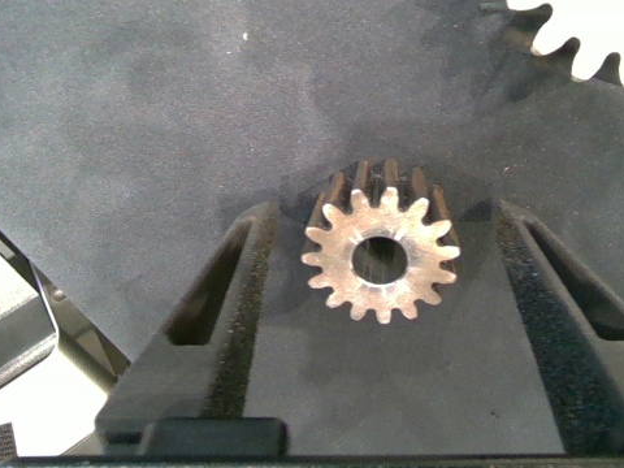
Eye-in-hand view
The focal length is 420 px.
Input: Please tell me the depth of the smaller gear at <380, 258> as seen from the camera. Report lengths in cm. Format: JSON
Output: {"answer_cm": 11.4}
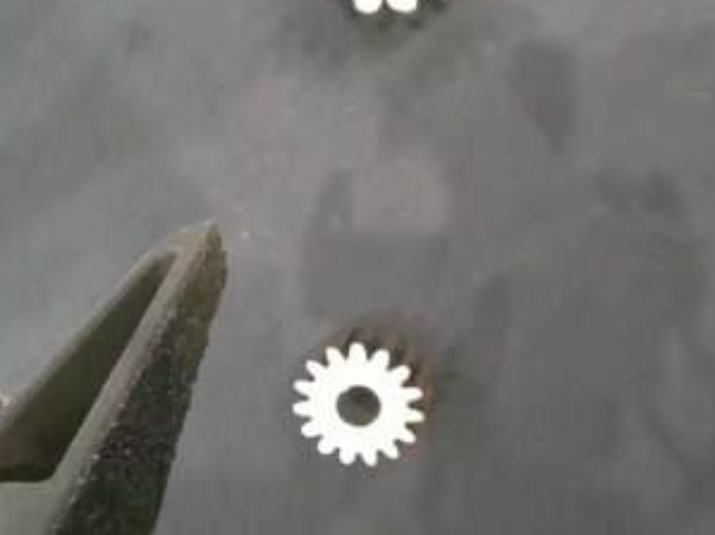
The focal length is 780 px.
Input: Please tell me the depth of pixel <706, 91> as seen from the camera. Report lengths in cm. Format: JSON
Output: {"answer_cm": 22.8}
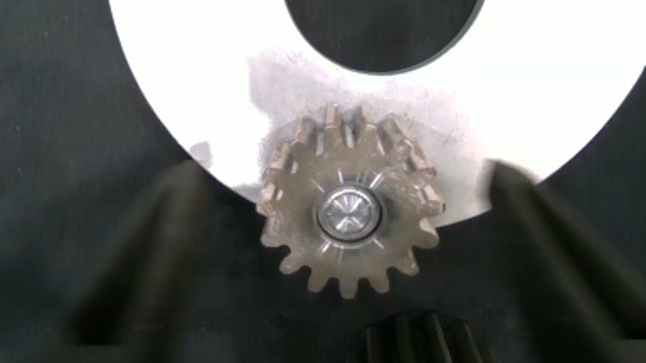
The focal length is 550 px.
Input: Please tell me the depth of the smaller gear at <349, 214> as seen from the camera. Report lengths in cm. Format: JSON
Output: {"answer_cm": 11.4}
